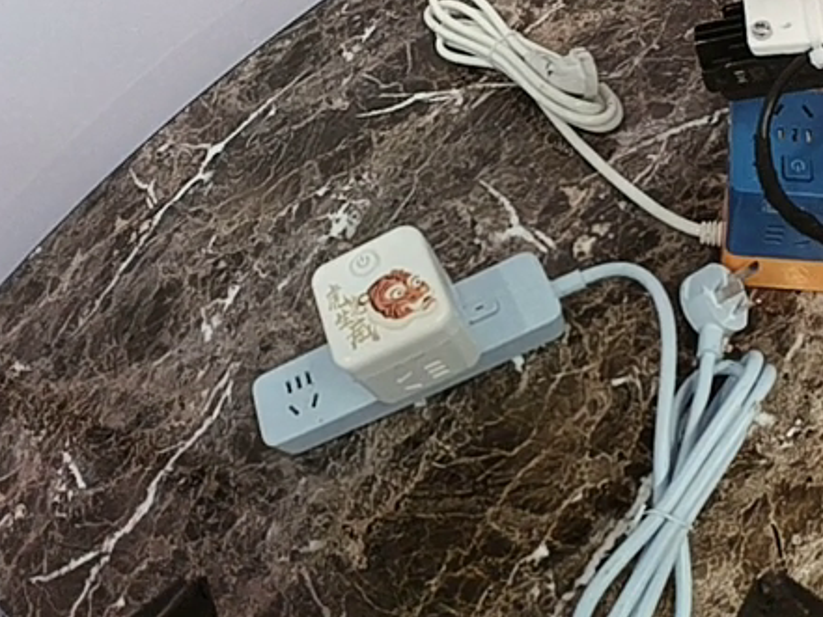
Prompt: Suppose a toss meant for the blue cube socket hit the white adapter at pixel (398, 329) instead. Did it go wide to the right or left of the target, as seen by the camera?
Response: left

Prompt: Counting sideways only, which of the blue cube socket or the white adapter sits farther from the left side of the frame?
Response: the blue cube socket

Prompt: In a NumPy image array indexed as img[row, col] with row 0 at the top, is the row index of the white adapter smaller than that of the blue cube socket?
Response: no

